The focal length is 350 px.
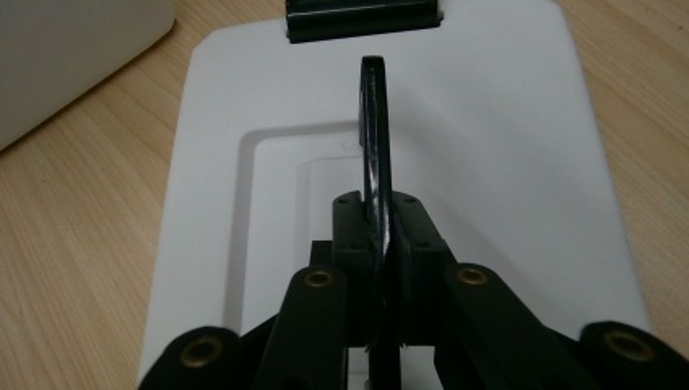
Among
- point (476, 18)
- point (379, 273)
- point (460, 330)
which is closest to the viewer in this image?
point (460, 330)

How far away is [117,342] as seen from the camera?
171mm

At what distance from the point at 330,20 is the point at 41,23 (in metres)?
0.133

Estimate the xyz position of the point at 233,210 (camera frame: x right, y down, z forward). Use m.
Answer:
(-0.048, 0.006, 0.156)

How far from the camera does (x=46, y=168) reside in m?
0.199

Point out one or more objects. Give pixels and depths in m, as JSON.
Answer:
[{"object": "lid", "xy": [502, 122], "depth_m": 0.166}]

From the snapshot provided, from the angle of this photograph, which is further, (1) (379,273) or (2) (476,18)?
(2) (476,18)

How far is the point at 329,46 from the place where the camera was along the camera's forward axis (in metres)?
0.171

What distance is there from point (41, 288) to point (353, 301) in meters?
0.193

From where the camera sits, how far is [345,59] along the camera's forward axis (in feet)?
0.554

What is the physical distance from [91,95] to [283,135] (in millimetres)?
131

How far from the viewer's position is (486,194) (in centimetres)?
15.9

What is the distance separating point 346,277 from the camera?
0.077 metres

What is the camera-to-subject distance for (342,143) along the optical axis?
0.537ft

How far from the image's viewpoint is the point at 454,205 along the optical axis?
0.522ft

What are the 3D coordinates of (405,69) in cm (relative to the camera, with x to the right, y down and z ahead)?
(3.1, -6.3, 17.6)

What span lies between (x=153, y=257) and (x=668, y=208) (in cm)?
24.4
